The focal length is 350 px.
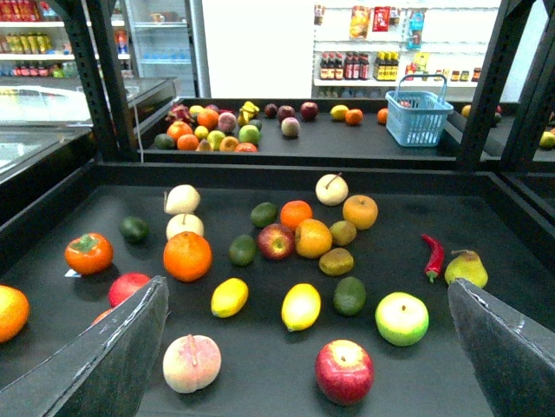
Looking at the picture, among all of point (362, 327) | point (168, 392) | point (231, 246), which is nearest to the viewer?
point (168, 392)

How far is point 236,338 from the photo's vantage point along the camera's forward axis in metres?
0.588

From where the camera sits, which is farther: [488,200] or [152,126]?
[152,126]

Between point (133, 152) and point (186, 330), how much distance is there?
68.5cm

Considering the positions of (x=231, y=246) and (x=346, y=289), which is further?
(x=231, y=246)

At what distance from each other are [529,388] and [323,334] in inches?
21.70

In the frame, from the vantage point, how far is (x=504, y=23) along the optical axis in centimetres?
83.7

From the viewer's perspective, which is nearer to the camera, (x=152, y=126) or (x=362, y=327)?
(x=362, y=327)

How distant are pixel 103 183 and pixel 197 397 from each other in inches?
31.21

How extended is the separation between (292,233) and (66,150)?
27.34 inches

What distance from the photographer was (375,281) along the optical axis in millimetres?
709

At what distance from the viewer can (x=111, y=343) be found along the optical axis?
0.237 ft

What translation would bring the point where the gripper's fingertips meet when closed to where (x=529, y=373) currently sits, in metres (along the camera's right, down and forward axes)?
(0.045, 0.012, -0.028)

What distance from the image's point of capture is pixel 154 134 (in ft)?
4.885

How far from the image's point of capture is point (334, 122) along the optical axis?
1.723 meters

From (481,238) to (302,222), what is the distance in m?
0.456

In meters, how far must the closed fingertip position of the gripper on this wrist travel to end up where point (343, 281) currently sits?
0.573

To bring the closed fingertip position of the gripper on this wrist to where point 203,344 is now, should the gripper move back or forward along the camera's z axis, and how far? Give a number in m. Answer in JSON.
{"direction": "forward", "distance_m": 0.403}

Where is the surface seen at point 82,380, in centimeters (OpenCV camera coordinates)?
(-3.6, 3.1, 6.4)

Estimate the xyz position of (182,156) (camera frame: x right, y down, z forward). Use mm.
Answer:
(-313, -183, 1136)

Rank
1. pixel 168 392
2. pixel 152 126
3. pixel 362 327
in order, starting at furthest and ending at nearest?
pixel 152 126, pixel 362 327, pixel 168 392

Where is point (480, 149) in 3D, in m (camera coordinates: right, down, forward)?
(0.602, -0.186, 1.016)

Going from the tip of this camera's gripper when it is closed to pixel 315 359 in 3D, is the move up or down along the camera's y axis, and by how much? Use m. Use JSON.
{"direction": "down", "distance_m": 0.213}

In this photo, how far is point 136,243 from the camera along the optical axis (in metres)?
0.813

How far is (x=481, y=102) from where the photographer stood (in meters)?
0.945

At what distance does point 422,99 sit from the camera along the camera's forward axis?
5.232 feet

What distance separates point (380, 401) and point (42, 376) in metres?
0.529
